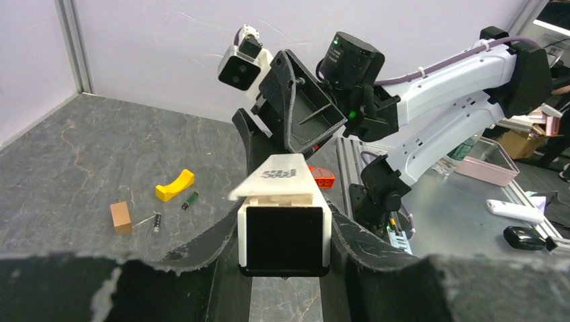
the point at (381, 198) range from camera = 54.2 centimeters.
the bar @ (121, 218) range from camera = 47.8 centimeters.
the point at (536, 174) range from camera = 274.5 centimeters.
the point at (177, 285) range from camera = 4.6 centimeters.
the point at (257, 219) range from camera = 9.3 centimeters.
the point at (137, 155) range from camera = 63.2 centimeters.
